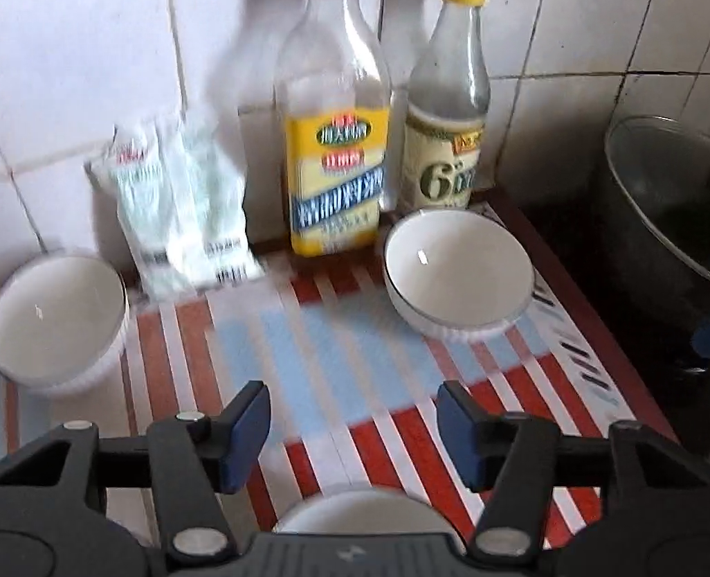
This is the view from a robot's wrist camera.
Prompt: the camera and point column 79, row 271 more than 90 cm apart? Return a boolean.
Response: false

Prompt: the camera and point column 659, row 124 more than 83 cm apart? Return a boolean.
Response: false

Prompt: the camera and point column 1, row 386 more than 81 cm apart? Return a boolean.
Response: false

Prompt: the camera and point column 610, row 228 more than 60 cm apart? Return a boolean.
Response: false

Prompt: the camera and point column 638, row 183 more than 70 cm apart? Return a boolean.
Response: false

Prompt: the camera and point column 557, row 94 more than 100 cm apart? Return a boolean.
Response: false

